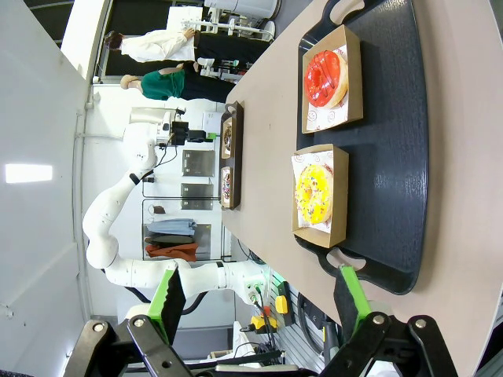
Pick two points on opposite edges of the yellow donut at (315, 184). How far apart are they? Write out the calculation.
True size ≈ 8.7 cm
Edge pixels: (314, 165), (314, 223)
Size in pixels = 223 - 165 = 58 px
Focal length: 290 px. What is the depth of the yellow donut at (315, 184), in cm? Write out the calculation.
Depth = focal length × true size / size in pixels = 290 × 8.7 / 58 = 43.5 cm
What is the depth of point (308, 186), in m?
0.429
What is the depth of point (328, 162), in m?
0.393
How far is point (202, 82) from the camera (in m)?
2.839
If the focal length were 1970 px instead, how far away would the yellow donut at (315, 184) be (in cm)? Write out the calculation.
Depth = focal length × true size / size in pixels = 1970 × 8.7 / 58 = 295.5 cm
